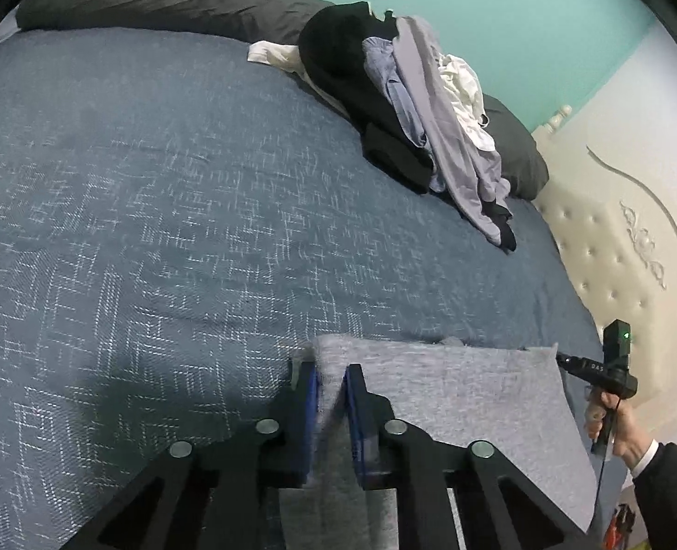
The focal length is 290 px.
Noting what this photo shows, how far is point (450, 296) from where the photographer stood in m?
0.28

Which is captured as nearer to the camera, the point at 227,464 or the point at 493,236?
the point at 227,464

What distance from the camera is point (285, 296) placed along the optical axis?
0.544 ft

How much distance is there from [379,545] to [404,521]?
7.8cm

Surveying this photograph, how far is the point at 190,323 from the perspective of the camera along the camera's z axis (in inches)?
4.86

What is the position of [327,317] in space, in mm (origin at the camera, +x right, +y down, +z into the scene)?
(-7, 26, 175)

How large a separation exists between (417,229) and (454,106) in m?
0.29

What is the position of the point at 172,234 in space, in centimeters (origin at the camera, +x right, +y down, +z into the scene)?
(-9.2, -2.5, 14.3)

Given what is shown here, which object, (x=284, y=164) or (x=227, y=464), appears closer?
(x=227, y=464)

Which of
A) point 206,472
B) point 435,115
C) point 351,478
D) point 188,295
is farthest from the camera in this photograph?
point 435,115

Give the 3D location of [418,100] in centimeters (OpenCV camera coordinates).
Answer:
(12.1, -26.6, 37.3)

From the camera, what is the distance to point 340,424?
0.11 m

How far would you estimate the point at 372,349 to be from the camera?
0.450 feet

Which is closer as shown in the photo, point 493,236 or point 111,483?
point 111,483

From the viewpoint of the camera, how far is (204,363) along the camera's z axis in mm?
117

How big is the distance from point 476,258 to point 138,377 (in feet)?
1.38

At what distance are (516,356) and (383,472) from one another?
0.774 ft

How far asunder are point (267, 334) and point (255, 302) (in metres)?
0.02

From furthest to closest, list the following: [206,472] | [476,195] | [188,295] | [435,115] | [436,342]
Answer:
[476,195] > [435,115] > [436,342] > [188,295] > [206,472]

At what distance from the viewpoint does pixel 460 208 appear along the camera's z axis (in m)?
0.45

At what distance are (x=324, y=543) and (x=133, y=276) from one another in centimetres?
15.2

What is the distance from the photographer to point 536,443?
0.653 ft

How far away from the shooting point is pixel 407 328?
0.701 feet
